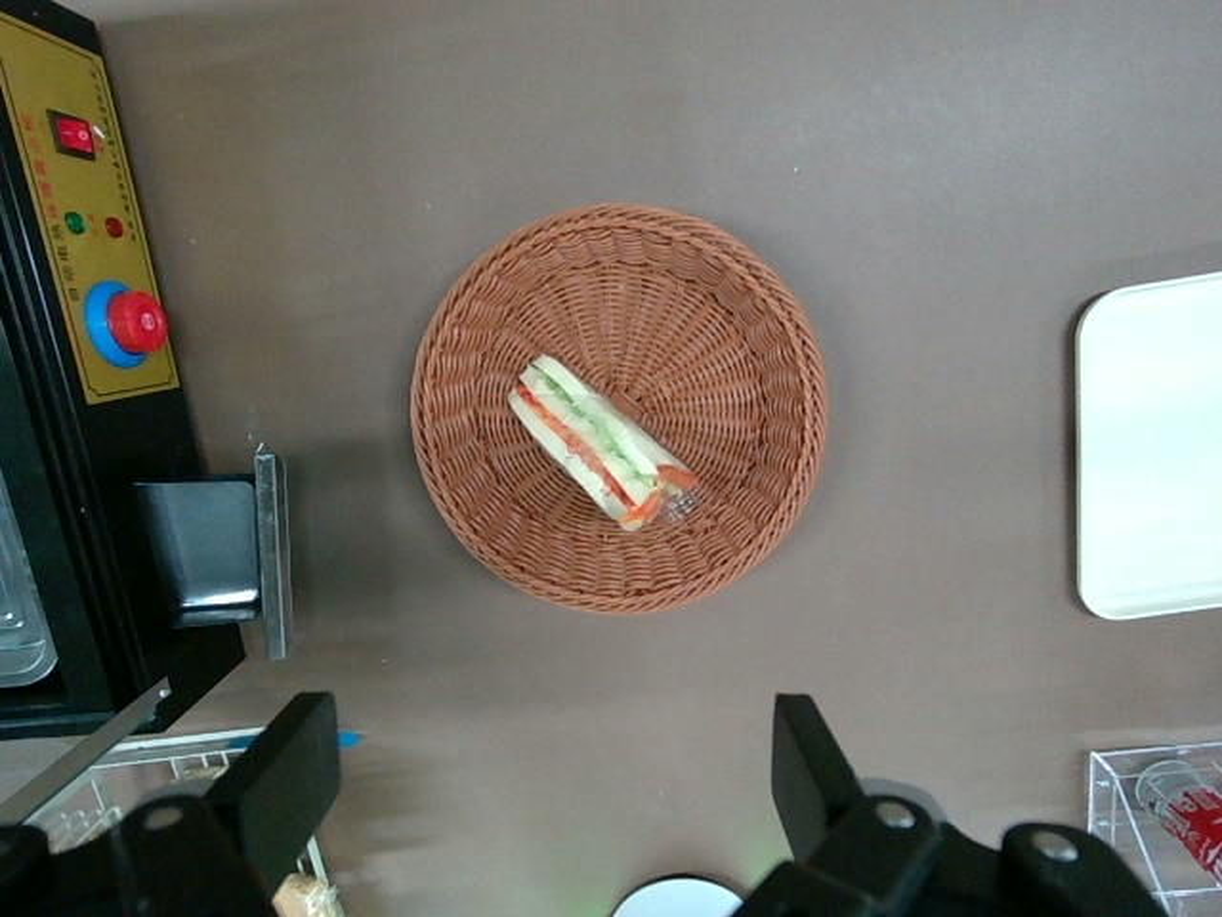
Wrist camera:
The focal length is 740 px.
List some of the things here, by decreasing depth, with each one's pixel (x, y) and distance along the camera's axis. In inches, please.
white wire basket: [96, 803], 26.9 in
white wire basket: [1167, 858], 26.0 in
white tray: [1150, 356], 21.5 in
brown wicker basket: [667, 314], 21.1 in
clear plastic container: [27, 652], 19.9 in
black machine: [96, 434], 19.0 in
wrapped sandwich: [617, 463], 18.6 in

